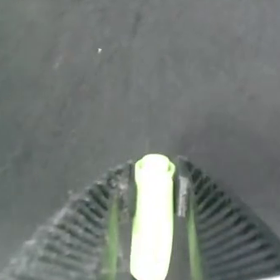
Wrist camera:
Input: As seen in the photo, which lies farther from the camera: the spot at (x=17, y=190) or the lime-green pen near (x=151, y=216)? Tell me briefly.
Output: The spot at (x=17, y=190), it's more distant.
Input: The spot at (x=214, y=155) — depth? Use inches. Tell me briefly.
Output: Maybe 5.7 inches.
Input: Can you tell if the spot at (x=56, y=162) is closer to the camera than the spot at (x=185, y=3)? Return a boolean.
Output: false
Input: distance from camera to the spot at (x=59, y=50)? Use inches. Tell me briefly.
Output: I'd say 5.3 inches.
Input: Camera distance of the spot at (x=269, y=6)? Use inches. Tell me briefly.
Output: Roughly 4.8 inches.
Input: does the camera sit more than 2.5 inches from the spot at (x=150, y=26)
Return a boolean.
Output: true
